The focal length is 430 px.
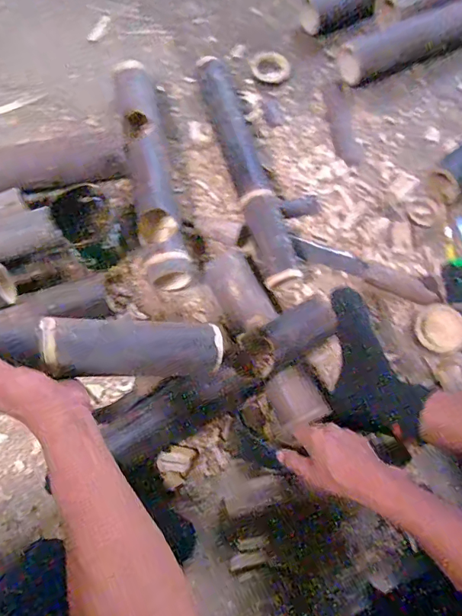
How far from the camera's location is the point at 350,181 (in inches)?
32.46

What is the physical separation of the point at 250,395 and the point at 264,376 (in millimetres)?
38

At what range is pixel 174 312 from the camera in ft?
2.431

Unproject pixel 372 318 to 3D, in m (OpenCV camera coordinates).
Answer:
(0.251, 0.019, 0.758)

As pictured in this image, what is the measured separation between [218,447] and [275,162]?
53.3 centimetres

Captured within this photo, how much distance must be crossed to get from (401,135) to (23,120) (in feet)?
2.469

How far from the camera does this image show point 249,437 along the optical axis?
2.203ft

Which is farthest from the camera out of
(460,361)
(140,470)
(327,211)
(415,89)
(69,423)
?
(415,89)

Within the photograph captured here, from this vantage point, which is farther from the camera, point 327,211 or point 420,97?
point 420,97

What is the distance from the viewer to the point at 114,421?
645 millimetres

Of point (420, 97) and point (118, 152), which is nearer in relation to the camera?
point (118, 152)

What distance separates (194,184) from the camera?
0.801 m

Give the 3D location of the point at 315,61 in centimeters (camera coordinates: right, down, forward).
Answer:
(17.7, -51.6, 92.0)

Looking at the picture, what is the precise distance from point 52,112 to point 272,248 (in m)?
0.535

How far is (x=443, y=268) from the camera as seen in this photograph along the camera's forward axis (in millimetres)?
757

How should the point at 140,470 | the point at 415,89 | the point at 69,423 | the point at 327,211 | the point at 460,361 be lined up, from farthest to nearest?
the point at 415,89
the point at 327,211
the point at 460,361
the point at 140,470
the point at 69,423

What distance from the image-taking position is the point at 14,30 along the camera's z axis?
0.900 metres

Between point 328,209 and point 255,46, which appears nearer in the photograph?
point 328,209

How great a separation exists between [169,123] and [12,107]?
322 millimetres

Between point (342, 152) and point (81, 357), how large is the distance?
0.680 meters

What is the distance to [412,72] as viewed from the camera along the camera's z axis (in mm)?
882

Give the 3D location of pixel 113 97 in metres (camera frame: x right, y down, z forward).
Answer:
(-0.237, -0.424, 0.878)

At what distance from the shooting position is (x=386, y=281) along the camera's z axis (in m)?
0.749
